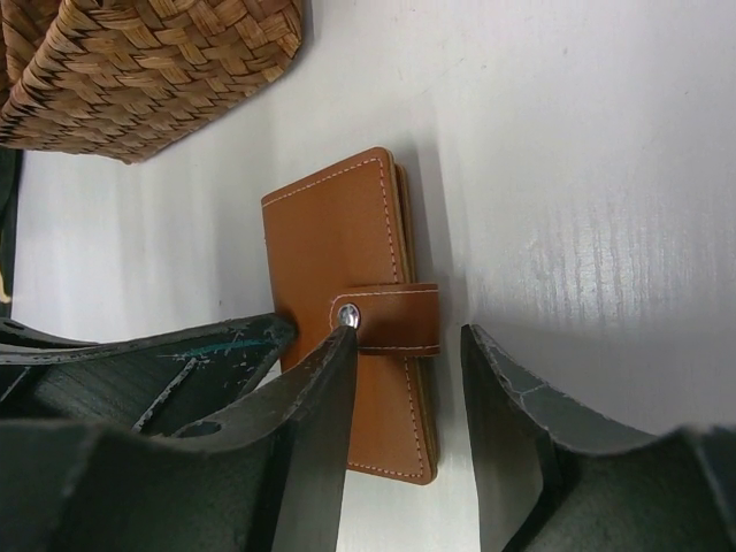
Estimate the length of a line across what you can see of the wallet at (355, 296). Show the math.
Actual size: about 10.5 cm
Endpoints: (339, 163), (377, 475)
Size in the image = sqrt((377 - 339)^2 + (475 - 163)^2) = 314 px
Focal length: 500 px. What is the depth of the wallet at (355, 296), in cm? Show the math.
Depth = focal length * actual size / size in the image = 500 * 10.5 / 314 = 16.7 cm
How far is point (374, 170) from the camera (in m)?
0.157
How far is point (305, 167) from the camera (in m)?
0.201
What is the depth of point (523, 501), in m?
0.064
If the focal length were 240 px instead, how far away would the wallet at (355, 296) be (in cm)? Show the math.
Depth = focal length * actual size / size in the image = 240 * 10.5 / 314 = 8.0 cm
